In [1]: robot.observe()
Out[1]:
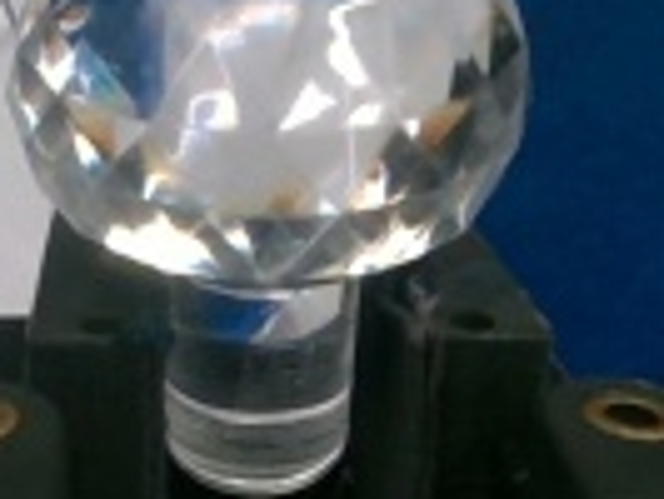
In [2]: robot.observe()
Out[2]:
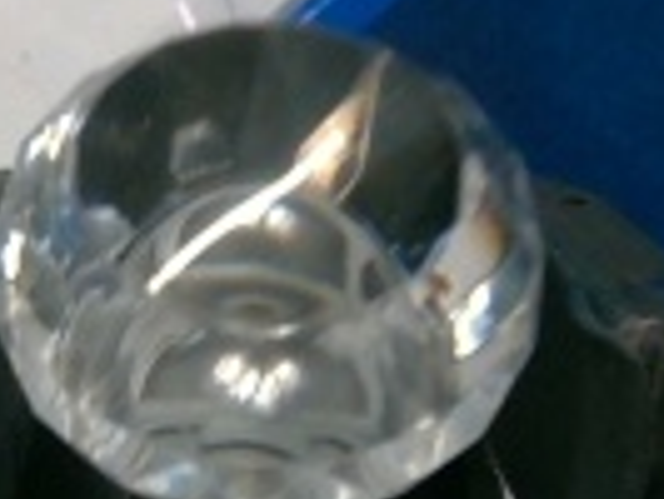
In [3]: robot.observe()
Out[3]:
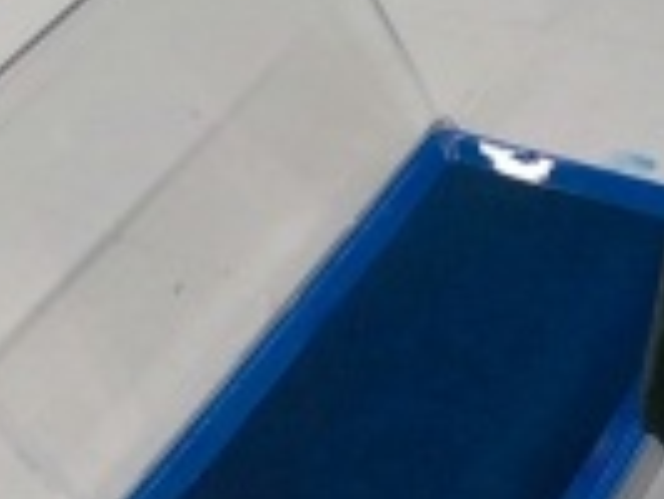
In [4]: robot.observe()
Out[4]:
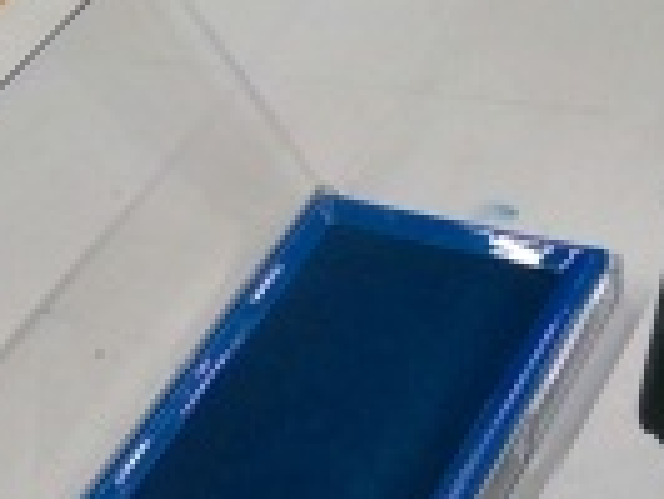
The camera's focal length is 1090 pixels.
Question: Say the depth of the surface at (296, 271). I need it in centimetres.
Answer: around 29.1 centimeters

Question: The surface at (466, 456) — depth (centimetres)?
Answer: around 23.8 centimeters

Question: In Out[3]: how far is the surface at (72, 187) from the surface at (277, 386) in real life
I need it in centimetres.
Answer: around 6.1 centimeters

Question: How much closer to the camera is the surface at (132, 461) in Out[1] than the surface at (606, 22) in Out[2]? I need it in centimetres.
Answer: 6.9 centimeters

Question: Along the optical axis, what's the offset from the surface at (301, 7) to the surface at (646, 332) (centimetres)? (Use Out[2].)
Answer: around -6.4 centimeters

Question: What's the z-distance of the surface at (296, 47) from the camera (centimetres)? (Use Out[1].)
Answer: around 8.9 centimeters

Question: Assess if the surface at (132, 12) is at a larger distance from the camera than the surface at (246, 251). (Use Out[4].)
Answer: no

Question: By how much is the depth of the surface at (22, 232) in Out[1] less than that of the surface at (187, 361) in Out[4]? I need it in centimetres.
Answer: 8.5 centimeters

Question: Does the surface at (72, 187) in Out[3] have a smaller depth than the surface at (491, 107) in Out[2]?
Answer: no

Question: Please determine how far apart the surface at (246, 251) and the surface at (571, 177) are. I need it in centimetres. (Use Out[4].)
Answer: around 9.4 centimeters

